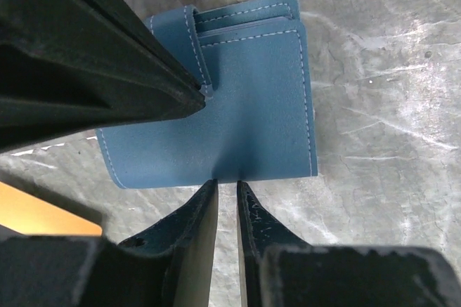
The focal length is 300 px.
I need to move sideways to line up with the orange-gold credit card, and the move is 5.5 inches left.
Projected onto the approach axis, the distance from the fingertips to the orange-gold credit card comes to 0.4 inches.
